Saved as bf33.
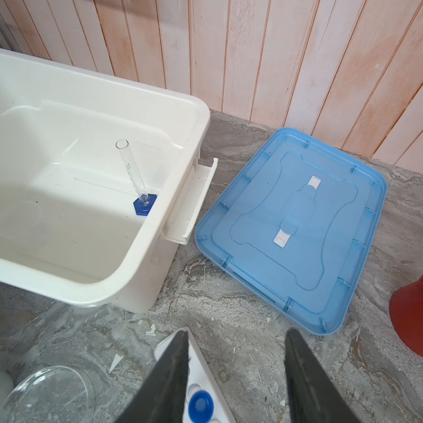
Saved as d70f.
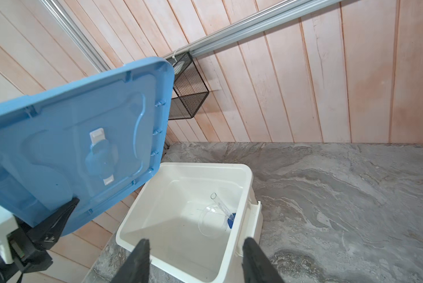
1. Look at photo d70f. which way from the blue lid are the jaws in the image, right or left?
right
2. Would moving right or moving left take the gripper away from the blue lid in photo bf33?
left
